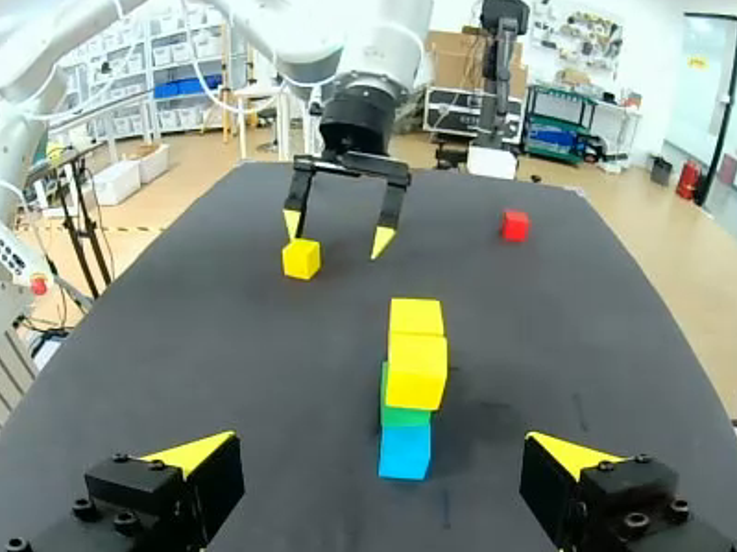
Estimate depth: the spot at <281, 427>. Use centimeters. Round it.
26
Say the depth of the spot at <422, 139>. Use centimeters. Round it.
383
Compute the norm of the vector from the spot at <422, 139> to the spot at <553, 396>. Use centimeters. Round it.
388
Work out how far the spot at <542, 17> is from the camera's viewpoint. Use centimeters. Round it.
327
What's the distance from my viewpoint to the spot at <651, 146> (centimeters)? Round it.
375
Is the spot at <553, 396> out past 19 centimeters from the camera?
Yep
